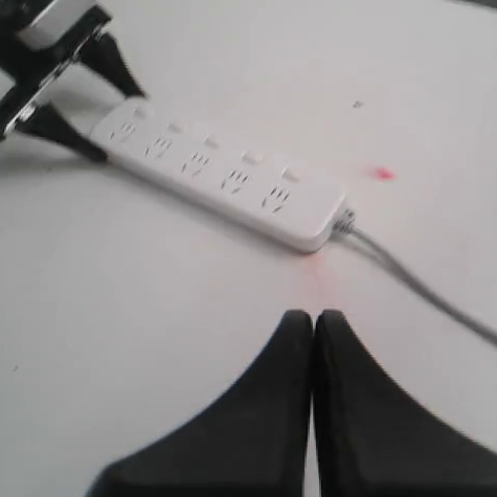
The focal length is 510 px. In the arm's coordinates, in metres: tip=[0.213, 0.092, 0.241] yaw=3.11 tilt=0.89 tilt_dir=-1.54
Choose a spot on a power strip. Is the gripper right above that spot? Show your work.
Power strip: pixel (199, 162)
Going straight down, the gripper lands at: (330, 476)
Gap right in the picture ~ -0.114 m
Gap up in the picture ~ 0.253 m
Picture right, in the arm's axes = (cos(yaw), sin(yaw)) = (cos(3.11), sin(3.11)) = (-1.000, 0.032)
Picture up, in the arm's axes = (-sin(yaw), cos(yaw)) = (-0.032, -1.000)
Move = gap right * picture right + gap up * picture up = -0.114 * (-1.000, 0.032) + 0.253 * (-0.032, -1.000) = (0.106, -0.257) m
New position = tip + move = (0.213, 0.092) + (0.106, -0.257) = (0.319, -0.165) m
Length of the move = sqrt(0.106**2 + (-0.257)**2) = 0.278 m
Lined up (within 0.02 m)? 0.278 >= 0.02, so no
